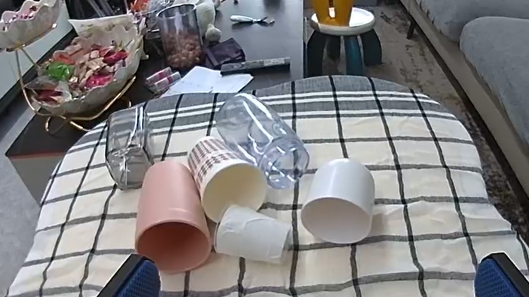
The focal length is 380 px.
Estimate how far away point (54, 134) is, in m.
0.69
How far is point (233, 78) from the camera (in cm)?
79.3
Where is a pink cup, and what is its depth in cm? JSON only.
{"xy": [162, 243], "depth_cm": 34.6}
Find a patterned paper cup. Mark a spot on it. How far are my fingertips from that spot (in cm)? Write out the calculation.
Where the fingertips would meet: pixel (320, 253), depth: about 12.9 cm
Patterned paper cup: pixel (227, 179), depth: about 36.3 cm
Ahead = object depth - fingertip depth = 36.3 - 12.9 = 23.4 cm
Right of the fingertips: about -8.9 cm
Down from the fingertips: about -0.6 cm
Straight-line distance = sqrt(ahead^2 + right^2 + down^2) = sqrt(23.4^2 + (-8.9)^2 + (-0.6)^2) = 25.0 cm
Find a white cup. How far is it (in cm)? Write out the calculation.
Location: (337, 213)
Edges: (333, 242), (342, 158)
Size in pixels = sqrt((342 - 333)^2 + (242 - 158)^2) = 84 px
True size: about 8.3 cm
Distance = focal length * true size / size in pixels = 380 * 8.3 / 84 = 37.5 cm
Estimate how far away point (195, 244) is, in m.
0.35
